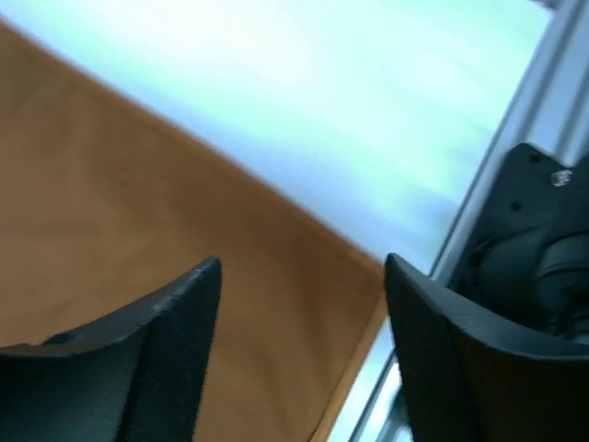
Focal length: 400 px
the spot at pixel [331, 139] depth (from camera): 25.6 centimetres
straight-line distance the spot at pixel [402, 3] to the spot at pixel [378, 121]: 10.5 centimetres
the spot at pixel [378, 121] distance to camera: 26.5 centimetres
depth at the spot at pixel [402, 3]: 29.4 centimetres
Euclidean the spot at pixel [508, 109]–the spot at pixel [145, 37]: 25.7 centimetres
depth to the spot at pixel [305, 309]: 22.6 centimetres
